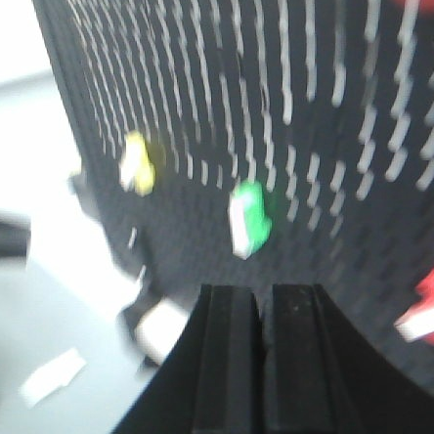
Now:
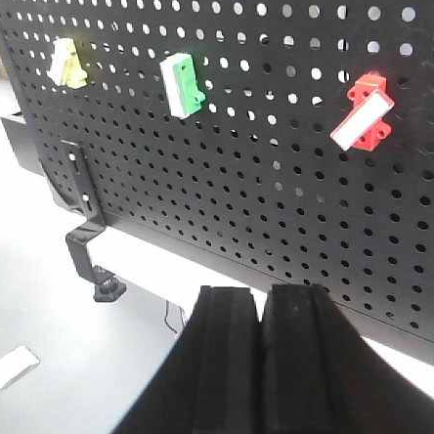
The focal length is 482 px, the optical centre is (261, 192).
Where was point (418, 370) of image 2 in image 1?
out of view
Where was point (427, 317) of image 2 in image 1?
out of view
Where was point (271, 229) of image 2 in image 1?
hidden
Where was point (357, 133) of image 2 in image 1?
[426, 329]
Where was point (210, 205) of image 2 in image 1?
hidden
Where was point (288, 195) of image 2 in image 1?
hidden
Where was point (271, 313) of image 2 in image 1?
on the gripper
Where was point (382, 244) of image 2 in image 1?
out of view
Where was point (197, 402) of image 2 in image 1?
on the gripper
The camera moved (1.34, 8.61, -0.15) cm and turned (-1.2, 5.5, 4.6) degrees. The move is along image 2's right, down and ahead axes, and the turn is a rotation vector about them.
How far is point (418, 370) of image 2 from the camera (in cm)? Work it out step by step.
Match in image 1: out of view, so can't triangulate
Depth ~ 32.3 cm
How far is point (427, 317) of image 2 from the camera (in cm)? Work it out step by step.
Match in image 1: out of view, so can't triangulate
Depth ~ 30.0 cm
